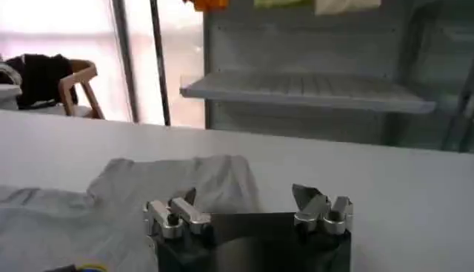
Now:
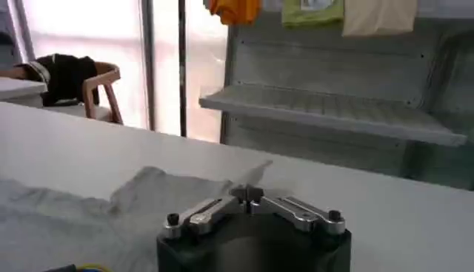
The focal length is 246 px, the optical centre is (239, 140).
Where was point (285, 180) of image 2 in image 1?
[263, 157]
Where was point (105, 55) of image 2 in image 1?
[79, 51]
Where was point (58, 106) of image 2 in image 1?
[35, 108]
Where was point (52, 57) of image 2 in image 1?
[22, 58]
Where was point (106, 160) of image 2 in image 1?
[90, 154]
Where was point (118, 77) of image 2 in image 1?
[95, 74]
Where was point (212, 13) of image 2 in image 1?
[185, 1]
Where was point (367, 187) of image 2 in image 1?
[339, 156]
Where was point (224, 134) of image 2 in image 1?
[209, 120]
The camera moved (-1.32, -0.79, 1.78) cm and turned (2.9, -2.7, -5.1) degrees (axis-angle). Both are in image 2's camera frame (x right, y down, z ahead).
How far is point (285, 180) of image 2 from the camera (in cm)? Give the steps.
Same point in image 1: (263, 157)
Lens distortion: small
Without the rotation = (263, 157) rotated by (-2.9, 2.7, 5.1) degrees = (273, 172)
Parallax in x = 273 − 285 = -12 px
Pixels from centre = 273 − 239 = 34 px
Depth = (focal length × move right − pixels from centre × move ahead) / parallax = (246 × (-1.32) − 34 × 1.78) / (-12) = (-324.72 − 60.52) / (-12) = -385.24 / (-12) = 32.1 cm
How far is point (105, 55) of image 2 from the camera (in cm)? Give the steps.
Same point in image 1: (79, 51)
Lens distortion: small
Without the rotation = (79, 51) rotated by (-2.9, 2.7, 5.1) degrees = (105, 54)
Parallax in y = 54 − 55 = -1 px, too small to triangulate
Estimated depth ≈ 184.0 cm
